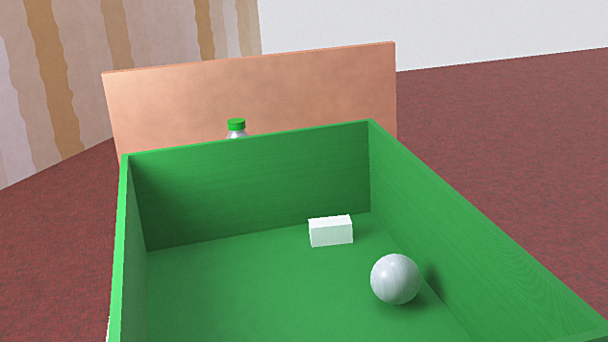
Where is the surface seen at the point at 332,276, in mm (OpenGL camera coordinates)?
(41, -152, -913)

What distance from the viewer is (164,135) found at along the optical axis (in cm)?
128.3

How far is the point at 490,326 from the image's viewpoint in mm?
704

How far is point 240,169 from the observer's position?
100.6 cm

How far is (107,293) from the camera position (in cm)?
258.5

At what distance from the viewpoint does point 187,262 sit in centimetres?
97.9

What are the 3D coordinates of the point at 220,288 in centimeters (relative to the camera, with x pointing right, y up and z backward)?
(-11.8, -16.8, -90.5)

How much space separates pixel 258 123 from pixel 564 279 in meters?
1.66

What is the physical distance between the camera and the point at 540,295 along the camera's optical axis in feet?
1.93

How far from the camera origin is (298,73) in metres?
1.29

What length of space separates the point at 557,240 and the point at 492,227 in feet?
7.31

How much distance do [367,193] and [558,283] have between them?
0.53 metres

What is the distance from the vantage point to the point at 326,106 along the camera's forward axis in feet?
4.36

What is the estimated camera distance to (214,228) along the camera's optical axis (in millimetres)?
1032

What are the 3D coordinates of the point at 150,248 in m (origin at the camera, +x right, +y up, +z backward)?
(-0.245, -0.124, -1.018)

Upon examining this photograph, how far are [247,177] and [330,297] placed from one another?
255mm
